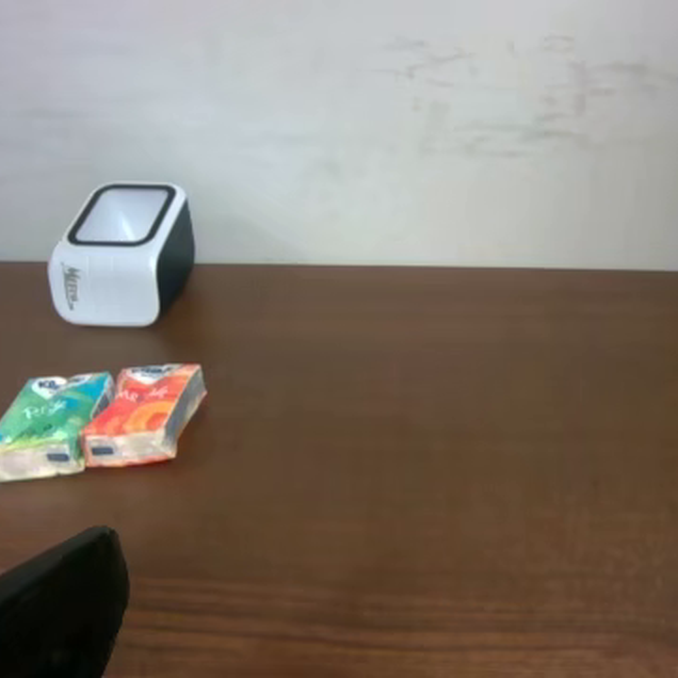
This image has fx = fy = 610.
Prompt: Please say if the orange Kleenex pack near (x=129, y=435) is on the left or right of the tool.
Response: Left.

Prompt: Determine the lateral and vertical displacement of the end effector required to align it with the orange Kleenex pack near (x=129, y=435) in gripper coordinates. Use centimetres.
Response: Left by 16.7 centimetres, down by 12.5 centimetres.

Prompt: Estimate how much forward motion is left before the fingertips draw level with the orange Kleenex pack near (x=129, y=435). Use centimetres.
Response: Roughly 22.1 centimetres.

